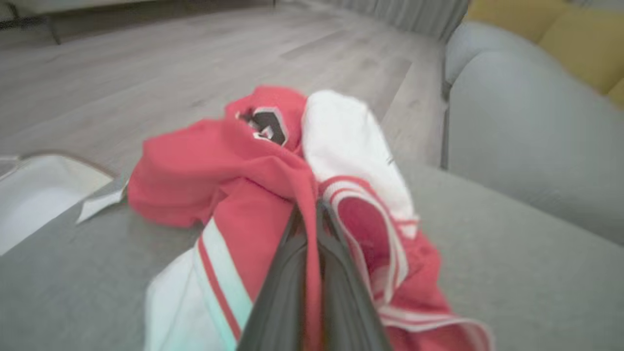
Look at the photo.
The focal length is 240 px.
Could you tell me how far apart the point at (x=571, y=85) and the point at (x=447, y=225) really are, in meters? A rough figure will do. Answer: Approx. 1.10 meters.
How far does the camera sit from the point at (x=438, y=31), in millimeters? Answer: Approx. 2745 millimeters.
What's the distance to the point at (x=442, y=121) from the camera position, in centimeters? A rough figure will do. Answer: Approx. 123 centimeters.
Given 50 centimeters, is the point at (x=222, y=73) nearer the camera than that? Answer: No.
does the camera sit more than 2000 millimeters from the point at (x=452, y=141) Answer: No.
